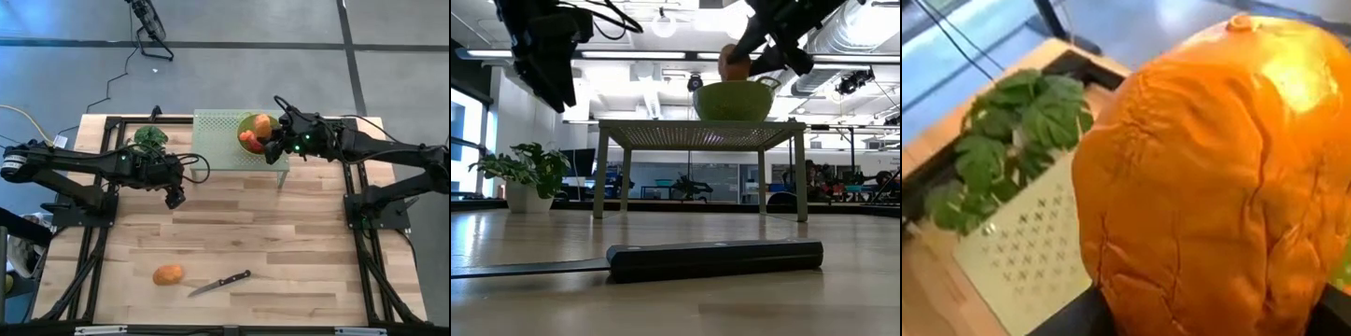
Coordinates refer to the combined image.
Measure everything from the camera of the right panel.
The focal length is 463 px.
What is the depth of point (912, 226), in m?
0.576
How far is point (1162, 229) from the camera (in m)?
0.078
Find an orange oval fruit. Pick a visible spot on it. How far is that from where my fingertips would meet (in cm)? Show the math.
Where the fingertips would meet: at (1214, 295), depth ≈ 10.9 cm
Orange oval fruit: at (1224, 230), depth ≈ 7.5 cm
Forward = object depth - fingertip depth = 7.5 - 10.9 = -3.4 cm
Right of the fingertips ≈ -0.2 cm
Down from the fingertips ≈ -1.6 cm
Straight-line distance = √(forward² + right² + down²) = √((-3.4)² + (-0.2)² + (-1.6)²) = 3.8 cm
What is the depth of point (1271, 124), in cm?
7.3
